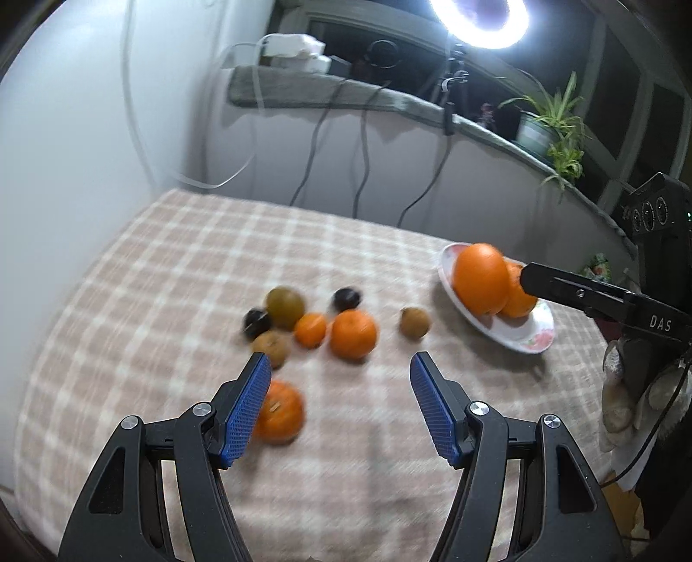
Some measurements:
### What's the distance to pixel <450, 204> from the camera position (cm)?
54.3 cm from the camera.

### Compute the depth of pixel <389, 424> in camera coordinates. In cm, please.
It's about 16.9 cm away.

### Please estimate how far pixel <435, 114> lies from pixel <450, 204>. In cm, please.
~21.0 cm

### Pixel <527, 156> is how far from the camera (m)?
0.438 m.

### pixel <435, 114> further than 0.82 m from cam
No

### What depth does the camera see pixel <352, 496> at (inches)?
5.0 in or so.

